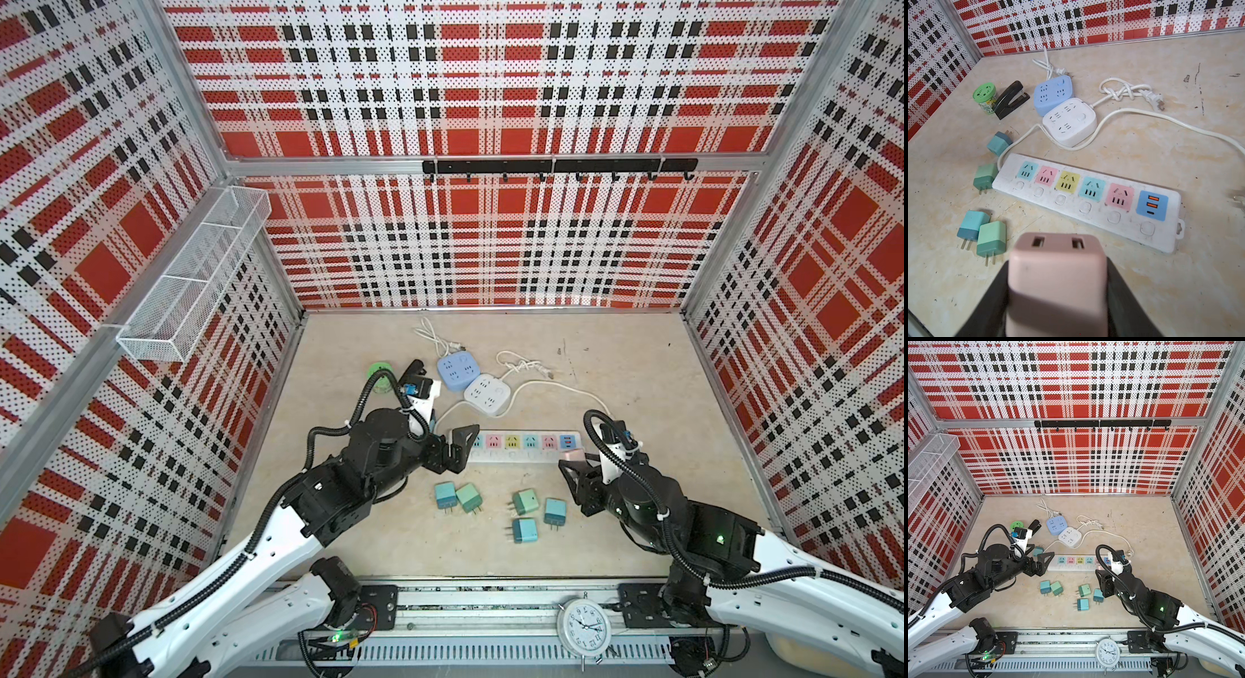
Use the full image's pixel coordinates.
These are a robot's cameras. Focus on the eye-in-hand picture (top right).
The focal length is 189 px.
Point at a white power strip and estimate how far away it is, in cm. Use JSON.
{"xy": [1159, 236], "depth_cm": 23.0}
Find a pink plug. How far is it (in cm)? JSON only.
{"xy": [1056, 280], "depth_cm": 7.4}
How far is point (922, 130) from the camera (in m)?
0.624
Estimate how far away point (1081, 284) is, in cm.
7.3
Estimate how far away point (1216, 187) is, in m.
0.267
